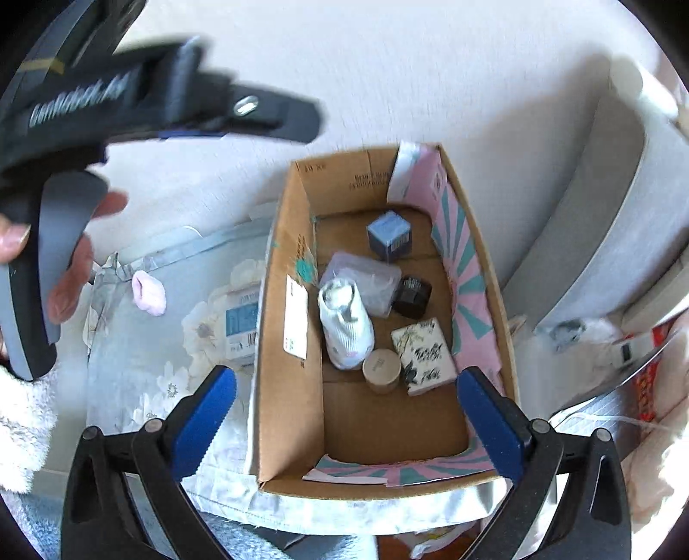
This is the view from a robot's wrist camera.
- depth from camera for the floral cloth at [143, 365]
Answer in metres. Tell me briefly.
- Estimated at 0.301 meters.
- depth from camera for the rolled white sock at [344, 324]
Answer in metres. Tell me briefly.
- Estimated at 0.208 meters.
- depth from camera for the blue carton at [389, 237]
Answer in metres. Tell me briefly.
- Estimated at 0.269 meters.
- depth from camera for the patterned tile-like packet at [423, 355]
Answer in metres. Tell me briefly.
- Estimated at 0.220 meters.
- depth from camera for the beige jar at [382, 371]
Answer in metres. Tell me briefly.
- Estimated at 0.213 meters.
